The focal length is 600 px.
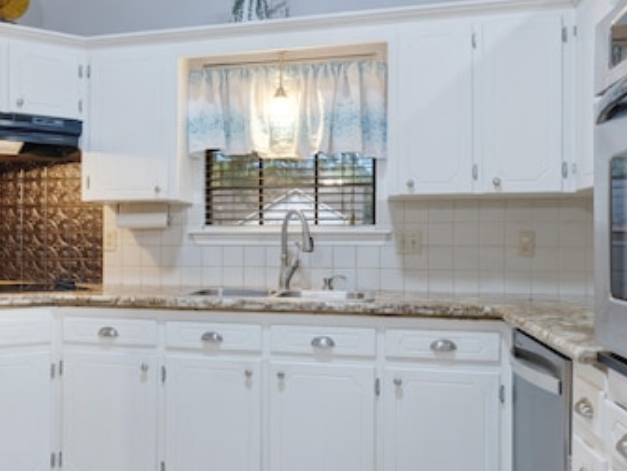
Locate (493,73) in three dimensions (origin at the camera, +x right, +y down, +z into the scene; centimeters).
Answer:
(75, -69, 277)

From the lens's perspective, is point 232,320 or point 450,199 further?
point 450,199

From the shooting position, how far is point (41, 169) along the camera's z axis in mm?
3212

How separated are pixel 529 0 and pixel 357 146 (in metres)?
0.94

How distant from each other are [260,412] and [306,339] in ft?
1.20

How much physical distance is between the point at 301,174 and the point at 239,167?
0.34m

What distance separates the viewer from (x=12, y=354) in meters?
2.42

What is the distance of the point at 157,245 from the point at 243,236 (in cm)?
49

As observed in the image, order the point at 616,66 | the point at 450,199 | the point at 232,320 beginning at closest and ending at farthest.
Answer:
the point at 616,66 < the point at 232,320 < the point at 450,199

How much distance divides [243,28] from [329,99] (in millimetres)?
559

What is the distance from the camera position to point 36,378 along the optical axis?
8.16 ft

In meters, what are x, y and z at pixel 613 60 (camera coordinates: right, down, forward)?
(0.64, -0.38, 1.46)

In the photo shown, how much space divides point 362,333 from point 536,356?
2.17 feet

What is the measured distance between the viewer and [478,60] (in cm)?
279

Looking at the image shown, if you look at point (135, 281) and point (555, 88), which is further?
point (135, 281)

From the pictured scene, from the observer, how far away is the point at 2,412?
7.85 ft

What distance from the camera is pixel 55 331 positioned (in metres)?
2.54

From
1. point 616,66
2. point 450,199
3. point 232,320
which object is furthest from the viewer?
point 450,199

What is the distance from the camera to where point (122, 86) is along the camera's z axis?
2.94 metres

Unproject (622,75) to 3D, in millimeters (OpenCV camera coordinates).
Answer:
(629, -332, 1395)

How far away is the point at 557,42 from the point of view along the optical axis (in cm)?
274

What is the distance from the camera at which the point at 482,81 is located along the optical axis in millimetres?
2787
